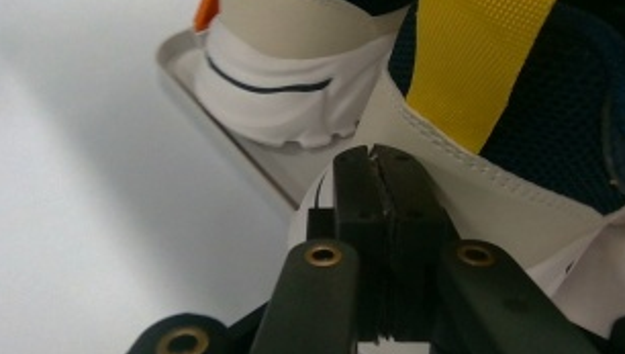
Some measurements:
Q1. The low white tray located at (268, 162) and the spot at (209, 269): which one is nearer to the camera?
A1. the spot at (209, 269)

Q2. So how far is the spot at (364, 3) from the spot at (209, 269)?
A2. approximately 11.4 centimeters

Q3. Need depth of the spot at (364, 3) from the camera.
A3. approximately 16.2 centimeters

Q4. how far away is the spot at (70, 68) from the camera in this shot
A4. approximately 24.4 centimeters

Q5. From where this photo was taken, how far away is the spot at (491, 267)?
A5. approximately 6.8 centimeters

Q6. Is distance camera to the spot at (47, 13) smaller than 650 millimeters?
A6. yes

